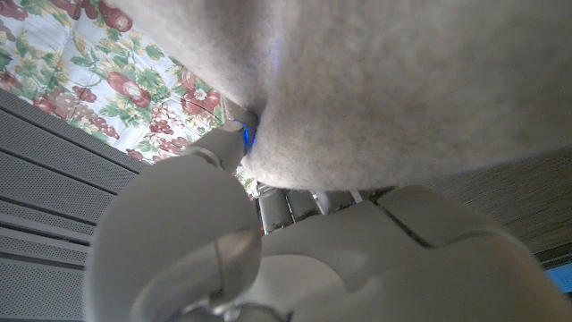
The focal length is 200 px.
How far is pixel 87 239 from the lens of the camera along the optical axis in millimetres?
1063

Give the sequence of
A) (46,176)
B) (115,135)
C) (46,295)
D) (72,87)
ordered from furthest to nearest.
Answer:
(46,176) → (46,295) → (115,135) → (72,87)

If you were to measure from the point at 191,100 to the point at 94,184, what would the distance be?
3.577 ft

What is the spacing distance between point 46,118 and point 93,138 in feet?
0.675

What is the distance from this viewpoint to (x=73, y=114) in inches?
21.27

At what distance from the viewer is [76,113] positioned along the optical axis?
539mm

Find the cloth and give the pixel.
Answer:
(384, 81)

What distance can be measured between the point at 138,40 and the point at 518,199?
1.790 metres

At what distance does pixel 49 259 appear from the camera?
92.4cm

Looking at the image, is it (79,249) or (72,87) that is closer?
(72,87)

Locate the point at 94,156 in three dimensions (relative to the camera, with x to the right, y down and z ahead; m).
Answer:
(-1.160, -0.058, 1.228)

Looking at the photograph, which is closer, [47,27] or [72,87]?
[47,27]

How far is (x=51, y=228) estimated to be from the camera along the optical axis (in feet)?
3.167

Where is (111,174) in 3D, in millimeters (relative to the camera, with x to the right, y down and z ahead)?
(-1089, 45, 1268)

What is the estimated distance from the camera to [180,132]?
2.039 feet

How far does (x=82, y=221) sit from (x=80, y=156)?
0.355 metres

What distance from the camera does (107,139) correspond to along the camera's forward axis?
603mm

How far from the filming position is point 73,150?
3.781 ft
